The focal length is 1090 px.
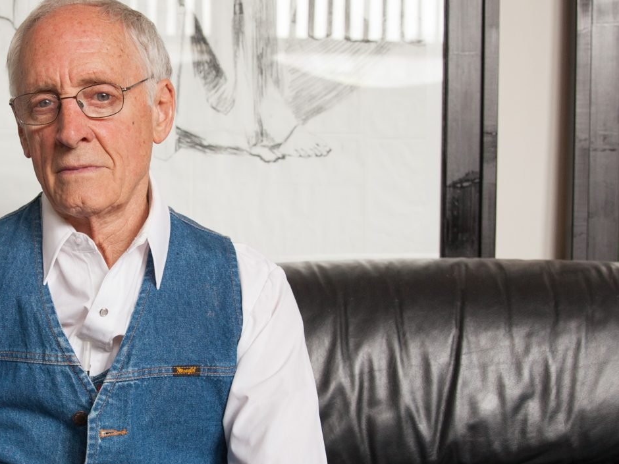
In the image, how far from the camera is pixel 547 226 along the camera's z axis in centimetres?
270

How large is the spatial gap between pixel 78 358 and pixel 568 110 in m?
1.54

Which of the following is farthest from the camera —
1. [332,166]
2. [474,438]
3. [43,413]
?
[332,166]

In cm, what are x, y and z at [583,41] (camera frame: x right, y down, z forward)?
(60, -42, 261)

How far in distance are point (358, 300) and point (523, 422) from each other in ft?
1.27

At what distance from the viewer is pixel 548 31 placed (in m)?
2.67

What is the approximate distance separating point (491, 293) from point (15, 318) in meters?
1.04

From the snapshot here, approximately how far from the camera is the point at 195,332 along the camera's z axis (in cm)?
157

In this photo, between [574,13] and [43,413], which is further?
[574,13]

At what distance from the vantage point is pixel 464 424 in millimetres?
2148

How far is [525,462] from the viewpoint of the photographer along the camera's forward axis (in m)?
2.18

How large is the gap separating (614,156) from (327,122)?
652 millimetres

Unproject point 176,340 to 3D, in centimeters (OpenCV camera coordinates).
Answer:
(-19, 16, 155)

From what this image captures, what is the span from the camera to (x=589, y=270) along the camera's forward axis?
2.32 meters

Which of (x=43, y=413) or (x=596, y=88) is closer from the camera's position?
(x=43, y=413)

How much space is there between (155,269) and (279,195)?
0.97m

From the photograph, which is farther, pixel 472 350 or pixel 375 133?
pixel 375 133

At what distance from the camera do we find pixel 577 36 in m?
2.61

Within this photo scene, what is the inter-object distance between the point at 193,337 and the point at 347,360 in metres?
0.62

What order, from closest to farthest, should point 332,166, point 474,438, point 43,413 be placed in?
point 43,413 < point 474,438 < point 332,166

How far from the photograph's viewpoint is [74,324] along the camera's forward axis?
1583mm

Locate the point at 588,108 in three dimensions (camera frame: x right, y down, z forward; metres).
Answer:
(0.62, -0.27, 2.63)

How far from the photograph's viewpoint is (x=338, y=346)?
84.1 inches
